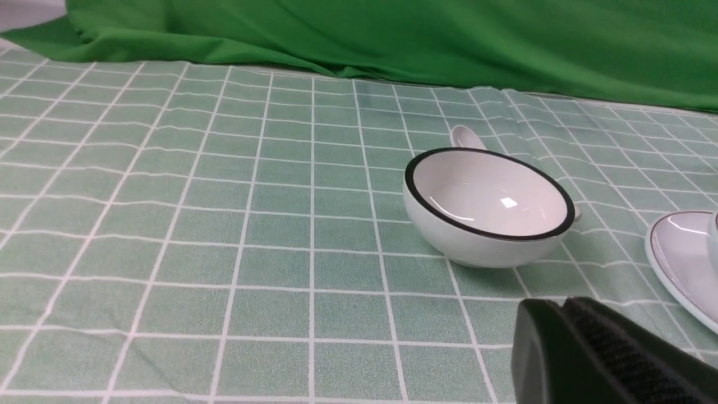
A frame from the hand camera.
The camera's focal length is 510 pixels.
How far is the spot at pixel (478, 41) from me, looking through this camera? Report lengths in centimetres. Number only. 61.6
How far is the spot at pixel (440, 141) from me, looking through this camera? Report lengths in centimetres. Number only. 51.2
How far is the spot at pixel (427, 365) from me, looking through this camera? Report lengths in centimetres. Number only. 27.8
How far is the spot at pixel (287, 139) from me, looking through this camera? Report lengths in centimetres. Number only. 47.1
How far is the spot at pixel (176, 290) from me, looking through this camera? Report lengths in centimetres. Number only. 29.7
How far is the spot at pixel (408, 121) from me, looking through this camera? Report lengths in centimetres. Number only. 53.8
